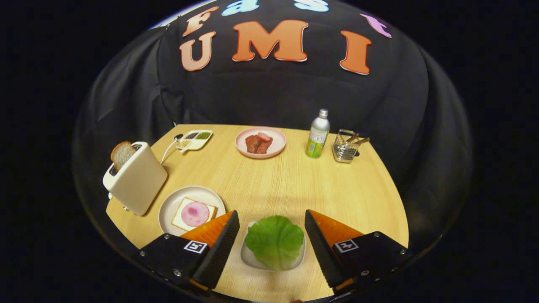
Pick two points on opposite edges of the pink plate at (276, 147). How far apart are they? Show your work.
Actual size ≈ 20.3 cm
Edge pixels: (235, 142), (286, 142)
Apparent size = 286 − 235 = 51 px
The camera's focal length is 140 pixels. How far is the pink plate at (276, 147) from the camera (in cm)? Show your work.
Depth = focal length × actual size ÷ apparent size = 140 × 20.3 ÷ 51 = 55.7 cm
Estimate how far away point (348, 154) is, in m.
0.450
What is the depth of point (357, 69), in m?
0.426
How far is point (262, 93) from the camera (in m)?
0.626
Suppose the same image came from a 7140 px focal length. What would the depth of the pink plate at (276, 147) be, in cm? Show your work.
Depth = focal length × actual size ÷ apparent size = 7140 × 20.3 ÷ 51 = 2842.0 cm
